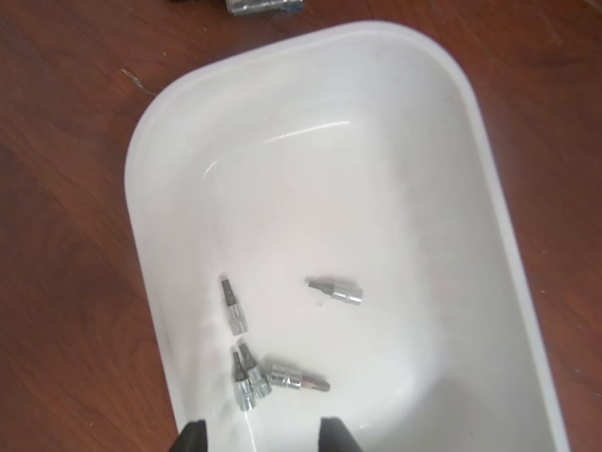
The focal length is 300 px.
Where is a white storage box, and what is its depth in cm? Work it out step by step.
Location: (139, 175)
Edge pixels: (159, 345), (518, 256)
Size in pixels = √((518 − 159)² + (345 − 256)²) = 370 px
Physical size ≈ 18.1 cm
Depth = focal length × physical size ÷ size in pixels = 300 × 18.1 ÷ 370 = 14.7 cm
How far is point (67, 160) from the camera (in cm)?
22.2
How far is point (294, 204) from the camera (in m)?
0.205
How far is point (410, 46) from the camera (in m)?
0.171
